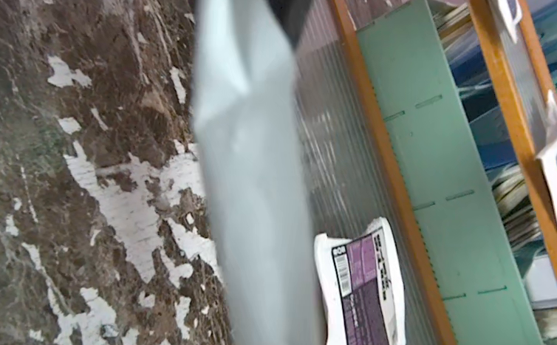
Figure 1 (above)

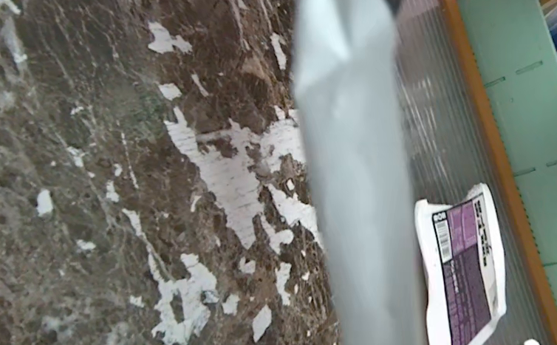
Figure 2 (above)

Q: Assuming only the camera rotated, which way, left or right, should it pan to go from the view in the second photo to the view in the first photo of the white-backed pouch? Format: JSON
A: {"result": "right"}
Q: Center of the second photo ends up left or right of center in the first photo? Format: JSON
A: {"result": "left"}
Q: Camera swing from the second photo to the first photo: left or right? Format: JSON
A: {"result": "right"}
